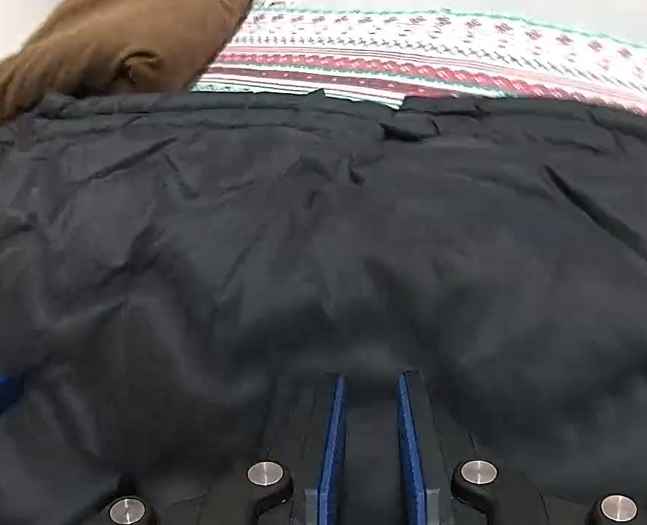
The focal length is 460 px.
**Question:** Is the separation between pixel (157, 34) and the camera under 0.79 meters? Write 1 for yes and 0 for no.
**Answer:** 1

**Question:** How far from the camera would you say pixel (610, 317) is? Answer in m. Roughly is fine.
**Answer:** Estimated at 0.11 meters.

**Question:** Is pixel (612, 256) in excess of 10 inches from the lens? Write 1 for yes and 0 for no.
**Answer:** 0

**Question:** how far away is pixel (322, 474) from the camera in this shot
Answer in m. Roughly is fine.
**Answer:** Estimated at 0.08 meters.

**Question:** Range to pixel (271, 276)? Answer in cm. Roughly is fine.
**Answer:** Roughly 15 centimeters.

